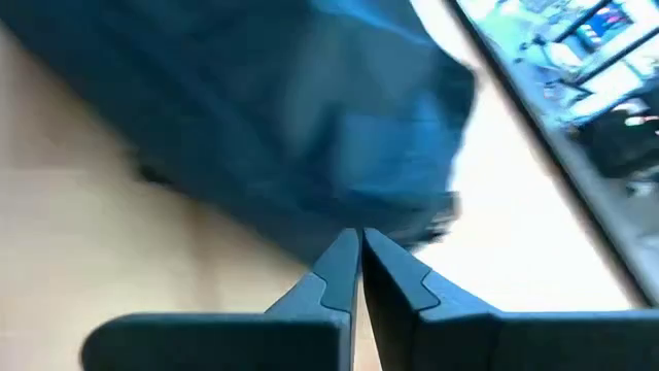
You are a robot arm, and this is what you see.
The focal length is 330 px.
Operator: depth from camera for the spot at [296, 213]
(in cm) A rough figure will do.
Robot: The z-distance from the camera to the spot at [296, 213] is 17 centimetres.
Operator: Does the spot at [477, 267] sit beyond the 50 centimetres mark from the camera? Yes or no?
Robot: no
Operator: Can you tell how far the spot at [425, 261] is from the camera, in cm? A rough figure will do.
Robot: The camera sees the spot at [425, 261] at a depth of 29 centimetres.
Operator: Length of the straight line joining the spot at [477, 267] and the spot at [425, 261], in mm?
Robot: As the crow flies, the spot at [477, 267] to the spot at [425, 261] is 63 millimetres.
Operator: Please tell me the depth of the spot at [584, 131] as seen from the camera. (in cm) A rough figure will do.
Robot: The spot at [584, 131] has a depth from the camera of 283 centimetres.
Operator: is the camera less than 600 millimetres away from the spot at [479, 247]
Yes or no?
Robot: yes
